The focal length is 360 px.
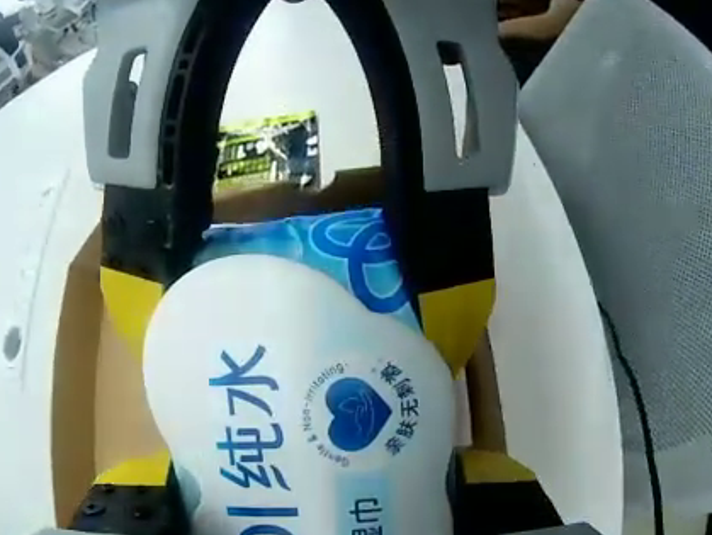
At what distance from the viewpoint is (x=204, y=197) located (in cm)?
8.6

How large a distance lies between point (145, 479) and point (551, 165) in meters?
0.402

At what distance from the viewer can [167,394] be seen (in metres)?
0.074

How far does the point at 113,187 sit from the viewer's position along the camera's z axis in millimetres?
72

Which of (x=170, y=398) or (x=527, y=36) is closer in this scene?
(x=170, y=398)

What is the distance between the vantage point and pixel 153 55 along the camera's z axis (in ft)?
0.205

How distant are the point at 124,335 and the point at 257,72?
422mm

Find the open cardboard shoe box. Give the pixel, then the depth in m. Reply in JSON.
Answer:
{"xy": [80, 398], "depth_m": 0.212}

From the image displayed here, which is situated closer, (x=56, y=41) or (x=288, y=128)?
(x=288, y=128)

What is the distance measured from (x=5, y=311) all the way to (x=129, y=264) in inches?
16.41

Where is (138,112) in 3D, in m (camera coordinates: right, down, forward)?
(-0.048, -0.037, 0.067)

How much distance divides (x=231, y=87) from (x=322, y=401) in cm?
43.4

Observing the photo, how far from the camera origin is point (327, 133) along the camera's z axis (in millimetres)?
344

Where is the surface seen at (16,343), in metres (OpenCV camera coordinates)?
(-0.376, 0.077, 0.260)

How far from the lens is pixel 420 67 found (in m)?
0.068

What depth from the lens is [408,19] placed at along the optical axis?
0.064 m

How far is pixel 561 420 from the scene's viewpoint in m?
0.224
